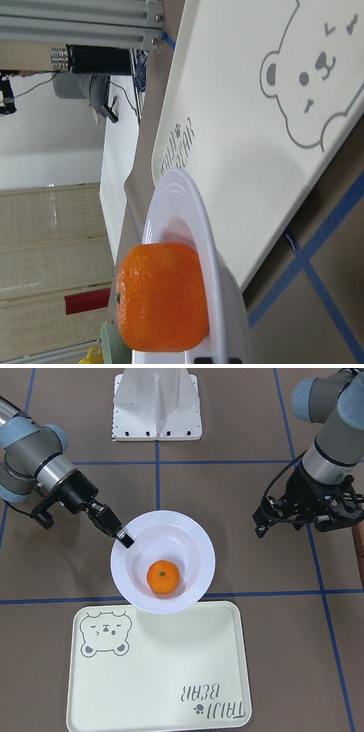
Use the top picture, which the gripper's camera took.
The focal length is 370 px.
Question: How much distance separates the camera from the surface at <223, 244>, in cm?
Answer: 38.3 centimeters

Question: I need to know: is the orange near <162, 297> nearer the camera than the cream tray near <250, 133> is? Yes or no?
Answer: yes

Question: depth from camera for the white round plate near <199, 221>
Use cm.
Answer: 17.1 centimeters

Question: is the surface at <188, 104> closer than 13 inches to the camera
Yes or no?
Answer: no

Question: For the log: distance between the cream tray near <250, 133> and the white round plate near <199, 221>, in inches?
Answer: 6.8 inches

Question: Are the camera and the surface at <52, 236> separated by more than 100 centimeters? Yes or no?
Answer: yes

